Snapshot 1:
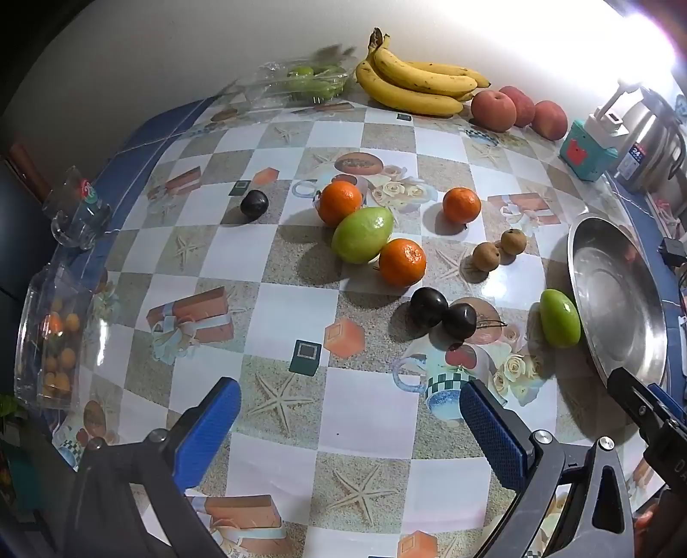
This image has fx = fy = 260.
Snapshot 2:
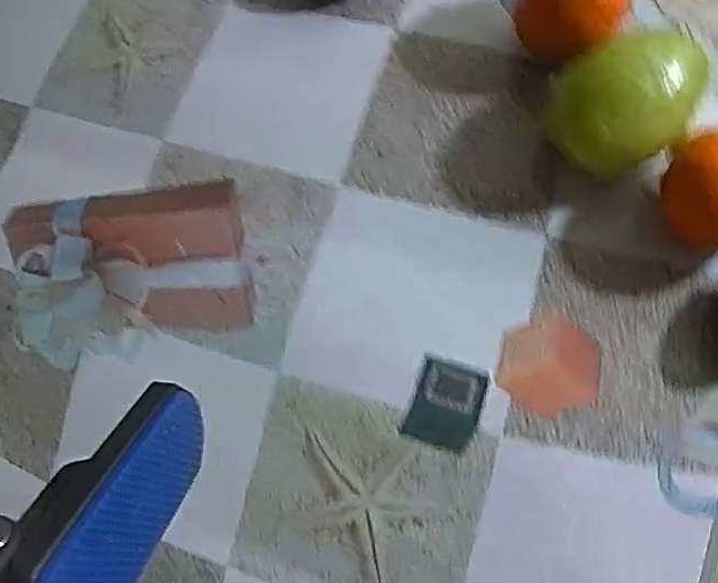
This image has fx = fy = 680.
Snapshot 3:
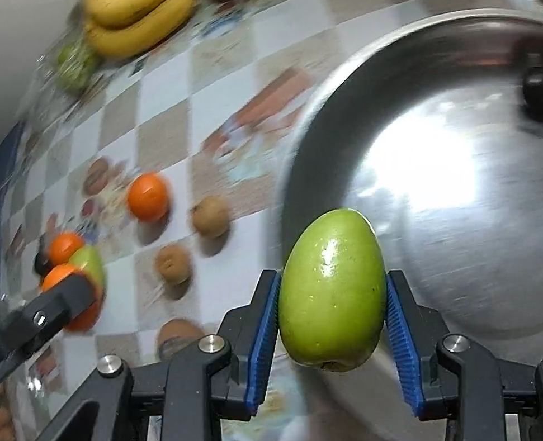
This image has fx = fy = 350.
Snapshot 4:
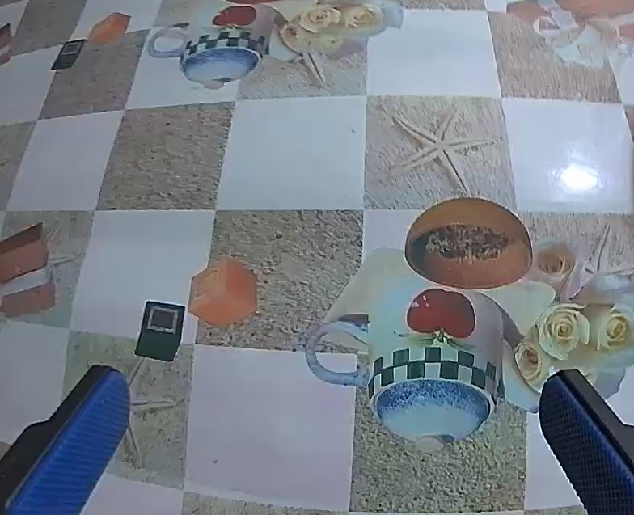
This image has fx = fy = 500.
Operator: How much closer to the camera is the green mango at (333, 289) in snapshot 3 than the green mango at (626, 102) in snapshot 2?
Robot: 9.5 cm.
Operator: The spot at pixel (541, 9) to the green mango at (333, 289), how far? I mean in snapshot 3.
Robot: Approximately 23.5 cm.
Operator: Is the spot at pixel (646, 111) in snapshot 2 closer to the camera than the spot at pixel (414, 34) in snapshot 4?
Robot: Yes.
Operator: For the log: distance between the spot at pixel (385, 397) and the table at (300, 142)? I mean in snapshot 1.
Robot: Approximately 29.9 cm.
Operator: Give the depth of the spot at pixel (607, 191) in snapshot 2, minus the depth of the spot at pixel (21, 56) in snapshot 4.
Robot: -7.0 cm.
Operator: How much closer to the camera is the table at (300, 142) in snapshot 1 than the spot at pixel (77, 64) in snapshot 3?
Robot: 8.6 cm.
